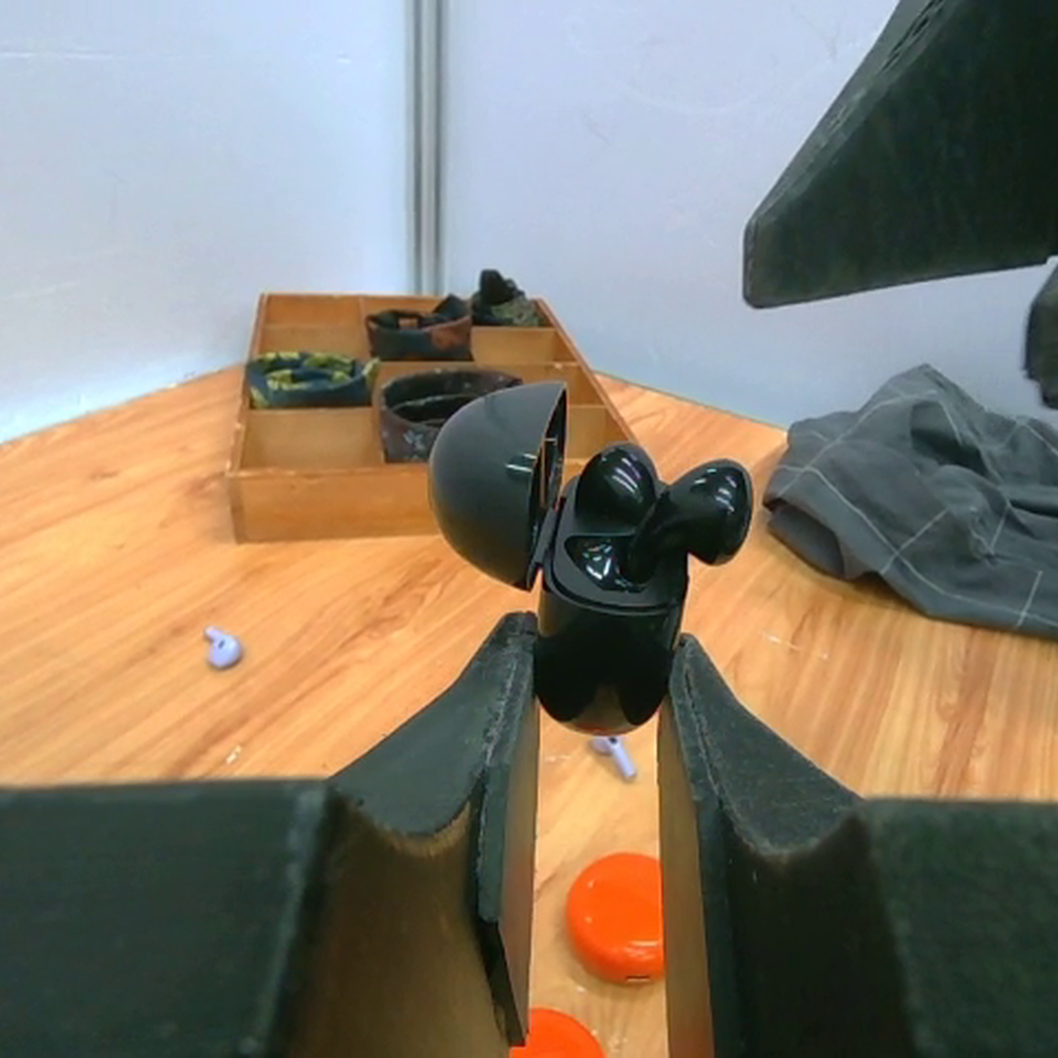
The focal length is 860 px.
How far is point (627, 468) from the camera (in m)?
0.12
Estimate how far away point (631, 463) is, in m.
0.12
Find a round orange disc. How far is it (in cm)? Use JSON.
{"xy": [616, 898], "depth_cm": 31.9}
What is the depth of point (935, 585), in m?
0.54
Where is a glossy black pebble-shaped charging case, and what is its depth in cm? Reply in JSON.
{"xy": [609, 627], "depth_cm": 11.0}
